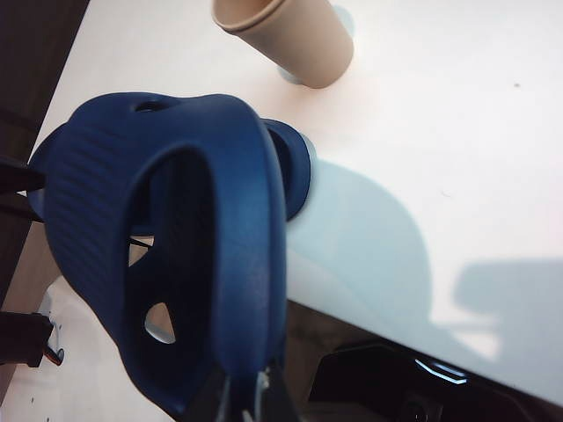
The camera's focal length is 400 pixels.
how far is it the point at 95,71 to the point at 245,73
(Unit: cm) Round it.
Approx. 37 centimetres
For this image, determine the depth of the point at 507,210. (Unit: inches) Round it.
Approx. 9 inches
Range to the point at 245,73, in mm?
Approx. 412 millimetres
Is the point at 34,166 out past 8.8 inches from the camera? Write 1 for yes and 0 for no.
1
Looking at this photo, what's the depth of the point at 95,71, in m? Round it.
Approx. 0.65 metres
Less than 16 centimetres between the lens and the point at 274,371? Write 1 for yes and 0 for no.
1
